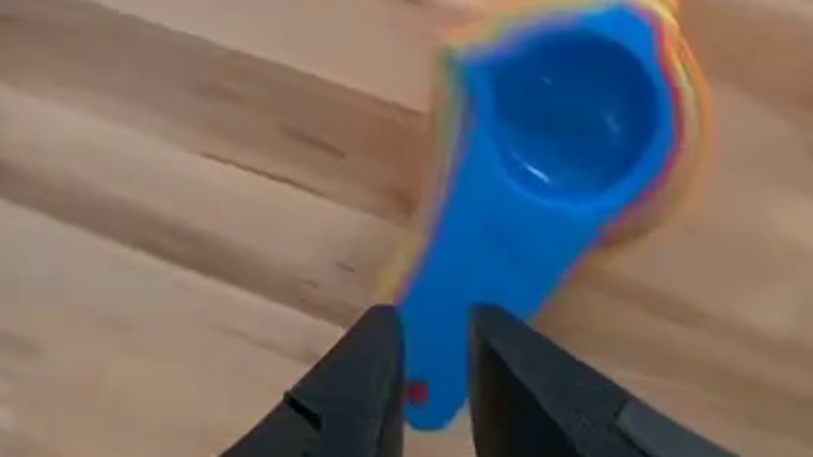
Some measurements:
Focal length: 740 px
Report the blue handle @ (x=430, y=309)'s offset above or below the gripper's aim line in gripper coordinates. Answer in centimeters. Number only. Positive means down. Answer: 4.8
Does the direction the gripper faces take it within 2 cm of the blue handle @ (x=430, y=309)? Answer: no
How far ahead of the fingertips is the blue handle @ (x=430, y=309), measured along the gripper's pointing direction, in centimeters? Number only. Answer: 9.6
